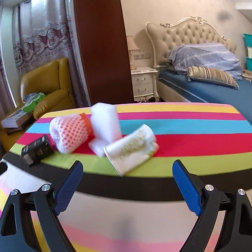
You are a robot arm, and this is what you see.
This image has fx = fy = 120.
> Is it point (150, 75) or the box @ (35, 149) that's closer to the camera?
The box @ (35, 149)
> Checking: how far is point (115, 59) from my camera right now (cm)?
Roughly 63.9 cm
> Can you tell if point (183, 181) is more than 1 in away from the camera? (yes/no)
Yes
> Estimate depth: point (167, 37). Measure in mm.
Roughly 1463 mm
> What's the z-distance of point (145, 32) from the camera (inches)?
Roughly 59.0 in
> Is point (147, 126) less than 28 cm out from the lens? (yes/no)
Yes
